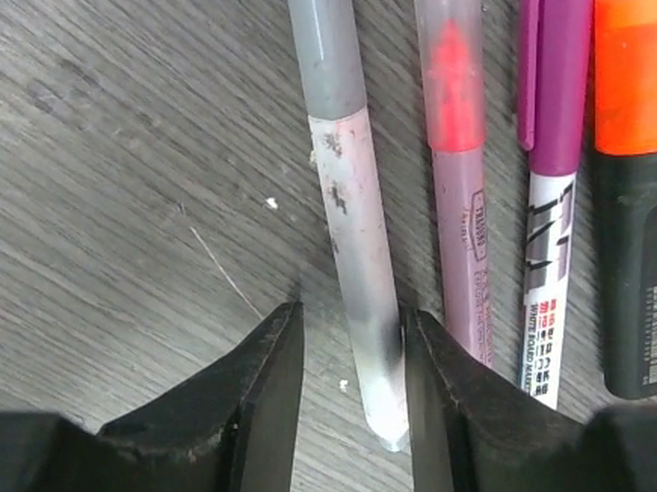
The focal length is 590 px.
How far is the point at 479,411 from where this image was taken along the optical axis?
80mm

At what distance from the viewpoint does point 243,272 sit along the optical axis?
14.6cm

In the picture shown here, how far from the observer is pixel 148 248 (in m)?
0.142

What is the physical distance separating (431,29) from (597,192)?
0.176 feet

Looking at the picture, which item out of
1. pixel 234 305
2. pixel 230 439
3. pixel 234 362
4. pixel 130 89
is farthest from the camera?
pixel 234 305

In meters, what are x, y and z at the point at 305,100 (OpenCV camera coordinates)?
(-0.005, -0.030, 0.124)

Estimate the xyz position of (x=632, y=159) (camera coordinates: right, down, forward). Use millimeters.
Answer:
(64, -18, 121)

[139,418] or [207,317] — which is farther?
[207,317]

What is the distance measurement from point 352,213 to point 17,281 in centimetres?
8.3

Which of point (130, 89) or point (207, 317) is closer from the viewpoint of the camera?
point (130, 89)

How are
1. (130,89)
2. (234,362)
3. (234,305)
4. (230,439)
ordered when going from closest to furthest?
(230,439) < (234,362) < (130,89) < (234,305)

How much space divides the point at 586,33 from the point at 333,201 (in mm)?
61

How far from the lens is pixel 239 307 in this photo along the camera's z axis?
150 millimetres

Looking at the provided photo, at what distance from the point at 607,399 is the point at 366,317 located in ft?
0.269

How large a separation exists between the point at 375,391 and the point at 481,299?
0.037m

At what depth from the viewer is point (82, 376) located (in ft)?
0.516

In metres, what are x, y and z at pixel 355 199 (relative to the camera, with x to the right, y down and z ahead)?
(0.006, -0.010, 0.128)

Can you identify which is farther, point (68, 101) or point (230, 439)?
point (68, 101)

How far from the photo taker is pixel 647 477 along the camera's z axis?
3.2 centimetres

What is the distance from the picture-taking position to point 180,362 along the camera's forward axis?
0.513 feet

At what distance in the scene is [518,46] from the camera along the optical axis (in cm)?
11.9

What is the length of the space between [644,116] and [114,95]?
110 mm

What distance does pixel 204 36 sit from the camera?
0.401 ft
